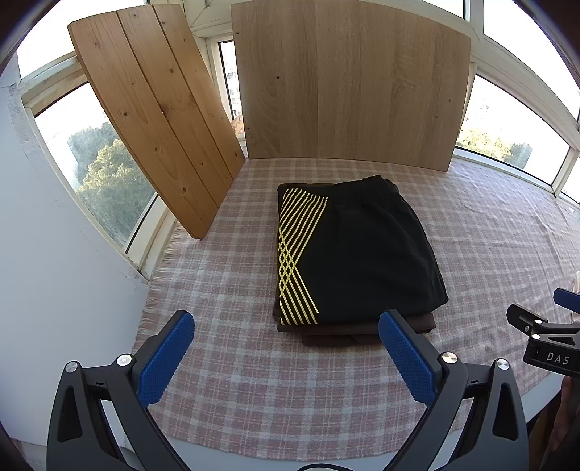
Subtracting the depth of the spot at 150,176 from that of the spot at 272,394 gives -0.04 meters.
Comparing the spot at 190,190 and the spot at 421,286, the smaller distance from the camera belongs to the spot at 421,286.
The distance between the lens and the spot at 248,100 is 0.43 meters.
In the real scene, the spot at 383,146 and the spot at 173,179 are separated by 0.47 meters, point to point.
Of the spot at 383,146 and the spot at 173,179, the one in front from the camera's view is the spot at 173,179.
